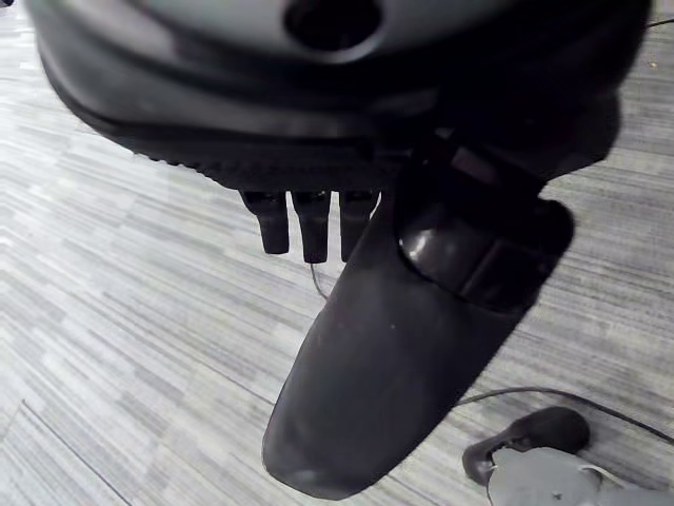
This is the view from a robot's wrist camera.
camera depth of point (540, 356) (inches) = 22.1
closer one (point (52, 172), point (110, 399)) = point (110, 399)
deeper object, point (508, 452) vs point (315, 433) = point (508, 452)
